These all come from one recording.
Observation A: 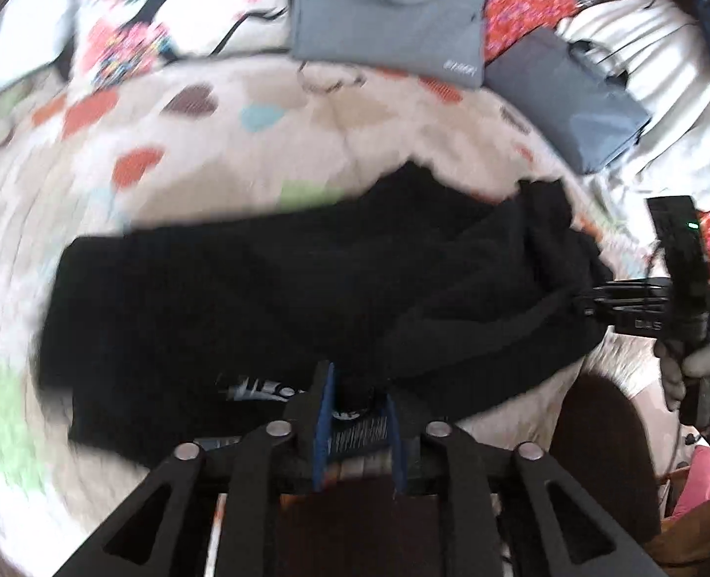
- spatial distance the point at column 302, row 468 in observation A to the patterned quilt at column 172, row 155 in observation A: 293 mm
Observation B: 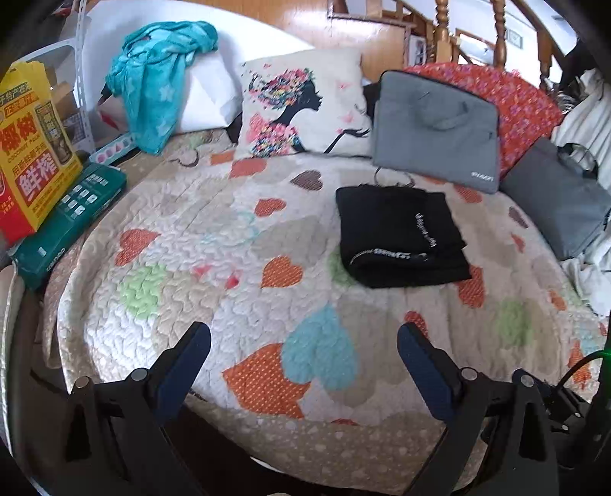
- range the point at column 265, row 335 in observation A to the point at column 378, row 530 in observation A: 142 mm
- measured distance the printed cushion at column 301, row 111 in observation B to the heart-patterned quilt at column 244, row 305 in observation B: 482 mm
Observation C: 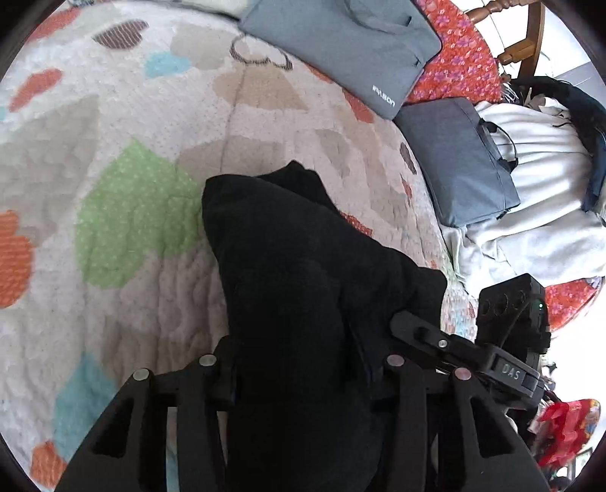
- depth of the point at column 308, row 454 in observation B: 169 mm
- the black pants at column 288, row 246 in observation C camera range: 112 mm
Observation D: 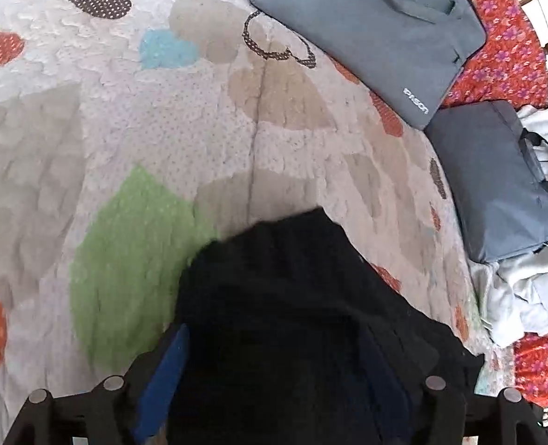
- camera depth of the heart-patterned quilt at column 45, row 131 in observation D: 113 mm
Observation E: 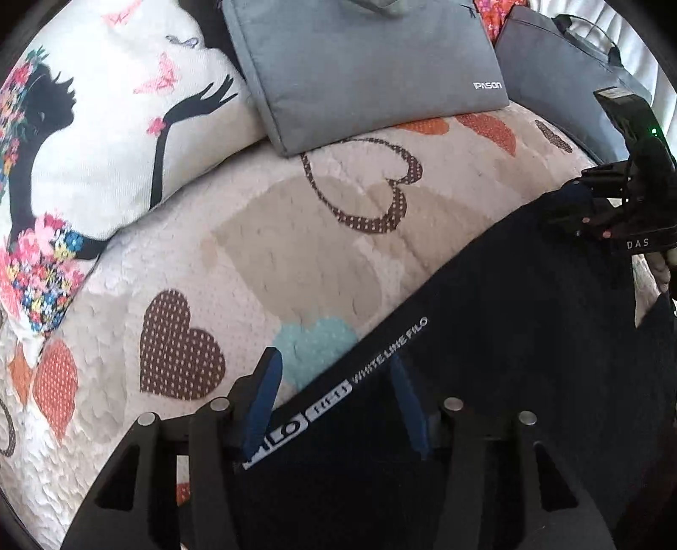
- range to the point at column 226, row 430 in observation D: 96 mm
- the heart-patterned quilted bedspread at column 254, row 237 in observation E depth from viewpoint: 179 mm
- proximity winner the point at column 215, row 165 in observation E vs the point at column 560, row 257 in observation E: the point at column 560, row 257 in observation E
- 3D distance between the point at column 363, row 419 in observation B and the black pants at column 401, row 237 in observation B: 224 mm
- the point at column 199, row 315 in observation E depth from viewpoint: 152 mm
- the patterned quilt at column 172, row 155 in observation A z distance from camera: 234 mm
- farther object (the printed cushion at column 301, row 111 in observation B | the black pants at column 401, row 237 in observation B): the printed cushion
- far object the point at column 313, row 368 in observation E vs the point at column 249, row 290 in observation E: the point at column 249, row 290 in observation E
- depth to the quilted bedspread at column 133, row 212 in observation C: 106 mm
